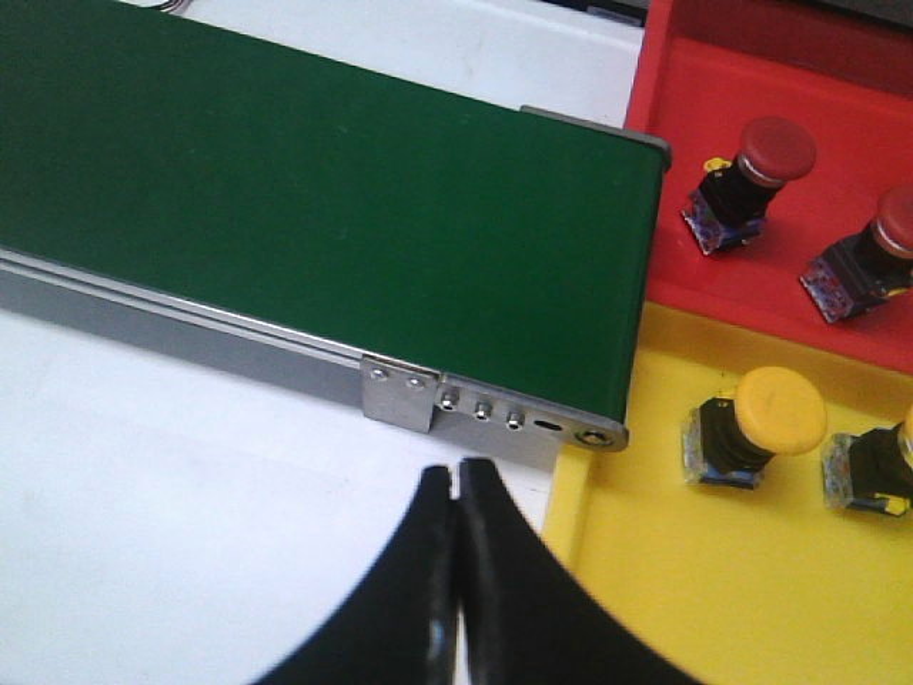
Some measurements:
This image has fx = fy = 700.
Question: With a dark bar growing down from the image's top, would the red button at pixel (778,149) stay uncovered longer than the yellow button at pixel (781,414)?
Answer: no

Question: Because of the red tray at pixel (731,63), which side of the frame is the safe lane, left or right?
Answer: left

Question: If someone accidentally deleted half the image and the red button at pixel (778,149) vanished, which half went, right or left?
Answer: right

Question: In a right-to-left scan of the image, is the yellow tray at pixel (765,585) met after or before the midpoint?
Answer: before

